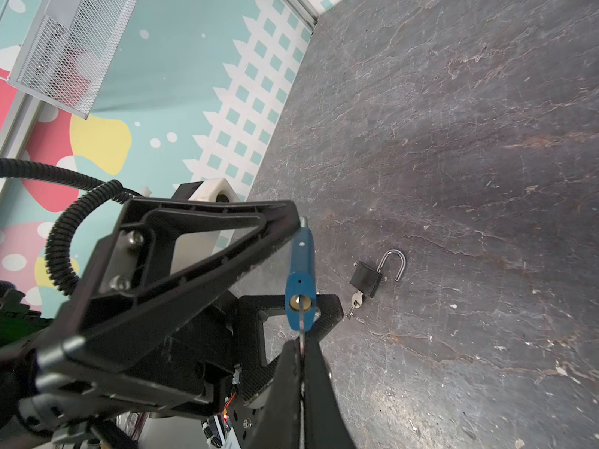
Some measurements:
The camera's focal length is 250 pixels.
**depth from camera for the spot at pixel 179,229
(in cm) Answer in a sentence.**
The depth of the spot at pixel 179,229 is 12.1 cm.

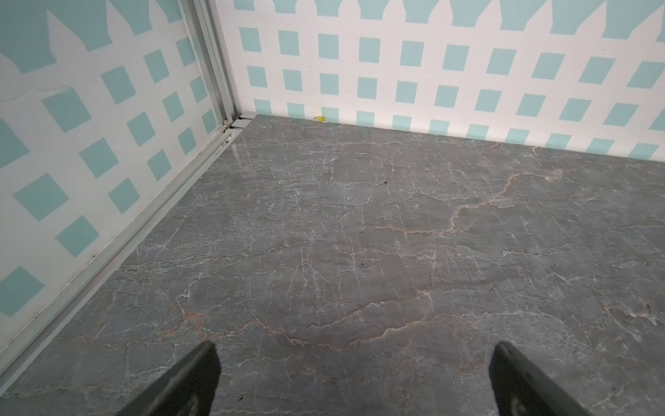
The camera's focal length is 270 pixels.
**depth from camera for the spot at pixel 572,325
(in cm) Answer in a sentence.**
The depth of the spot at pixel 572,325 is 19.5 cm.

